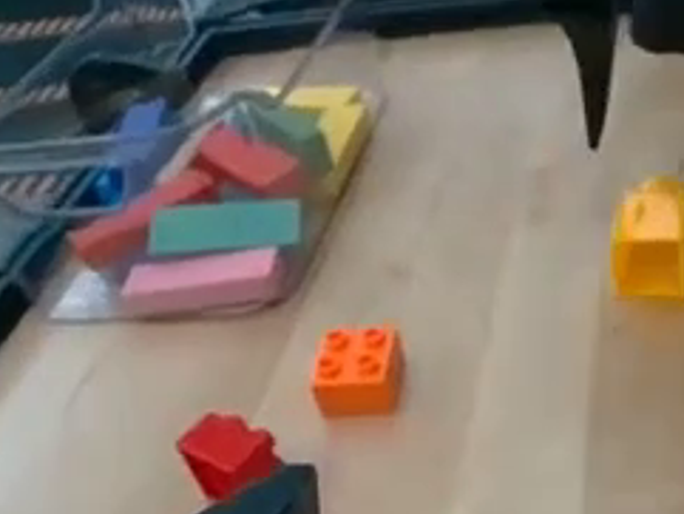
Operator: To wedge a folded napkin into the gap between the red block seen at (225, 450) and the orange block seen at (356, 376), which side of the orange block seen at (356, 376) should it go against, from the camera's view: left or right?
Robot: left
Operator: If this photo were rotated 90 degrees clockwise, would the red block seen at (225, 450) be below or above the orange block seen at (356, 376)?
Robot: above
